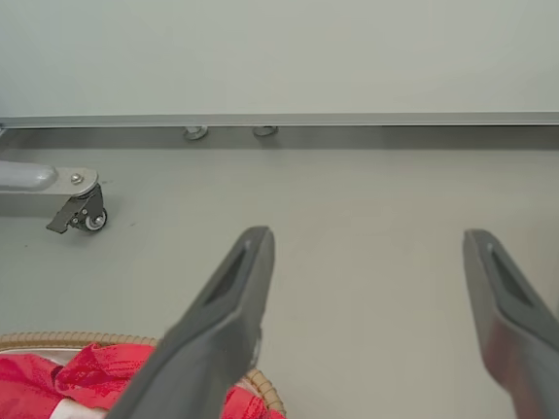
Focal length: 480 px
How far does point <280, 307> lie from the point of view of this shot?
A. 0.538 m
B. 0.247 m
A
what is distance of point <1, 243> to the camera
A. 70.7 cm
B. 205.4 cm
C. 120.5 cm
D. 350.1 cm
A
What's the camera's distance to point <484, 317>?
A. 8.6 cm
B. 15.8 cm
A
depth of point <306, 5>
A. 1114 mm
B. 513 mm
B
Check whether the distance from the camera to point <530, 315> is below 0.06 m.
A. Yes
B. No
B
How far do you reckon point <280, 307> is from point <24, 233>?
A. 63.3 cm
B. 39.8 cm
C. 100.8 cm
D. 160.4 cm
B
